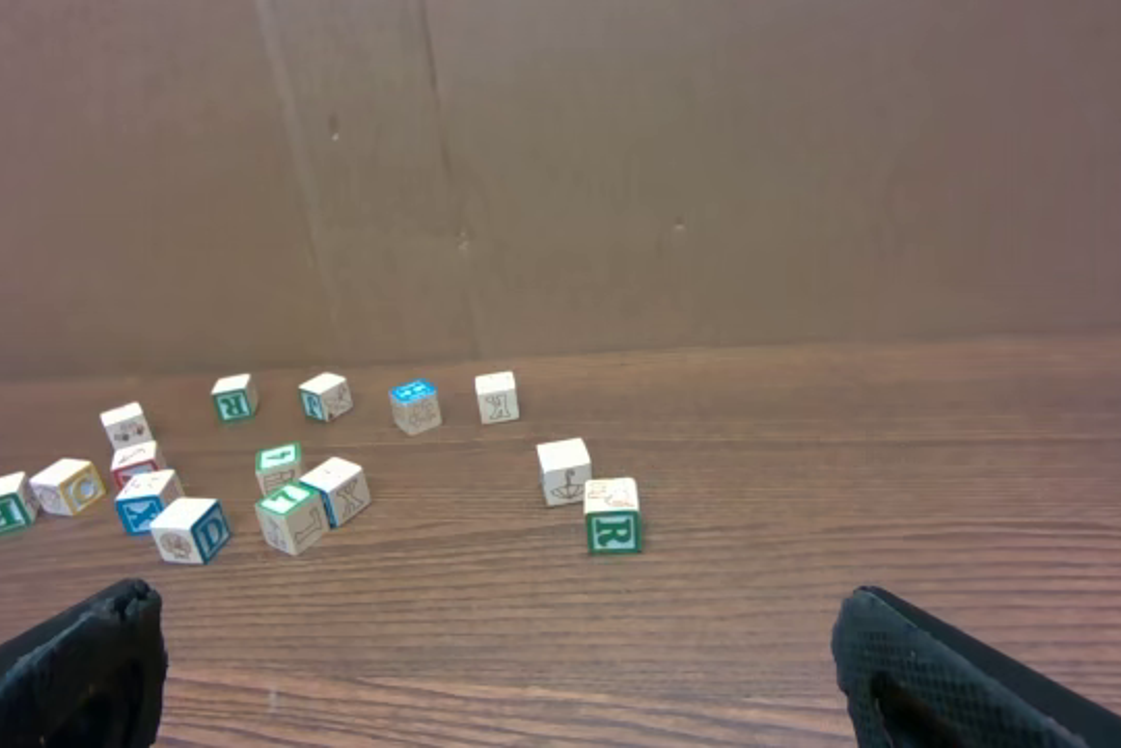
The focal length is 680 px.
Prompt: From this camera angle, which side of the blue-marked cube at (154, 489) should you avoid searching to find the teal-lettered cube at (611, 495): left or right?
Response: left

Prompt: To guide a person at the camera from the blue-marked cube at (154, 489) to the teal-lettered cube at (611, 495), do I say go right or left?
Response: right

